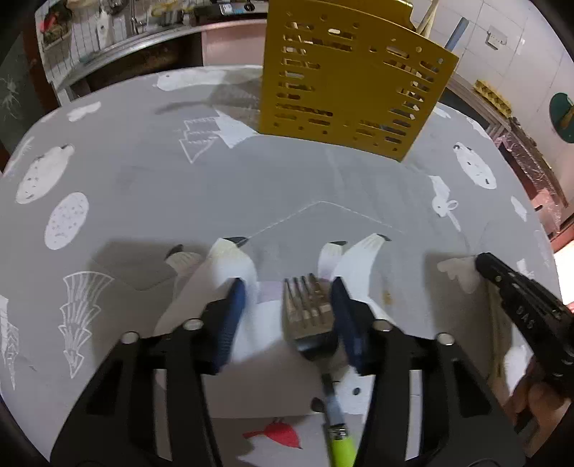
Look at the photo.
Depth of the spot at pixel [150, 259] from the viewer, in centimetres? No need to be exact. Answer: Its depth is about 12 cm.
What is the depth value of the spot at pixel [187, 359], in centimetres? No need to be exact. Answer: About 6 cm from the camera.
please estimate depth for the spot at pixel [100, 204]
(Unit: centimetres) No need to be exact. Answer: I'd say 13 cm.
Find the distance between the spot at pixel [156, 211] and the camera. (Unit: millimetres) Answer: Roughly 138 mm.
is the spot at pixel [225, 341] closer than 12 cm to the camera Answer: yep
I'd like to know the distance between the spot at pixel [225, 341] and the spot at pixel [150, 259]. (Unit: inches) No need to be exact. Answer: Close to 3 in.
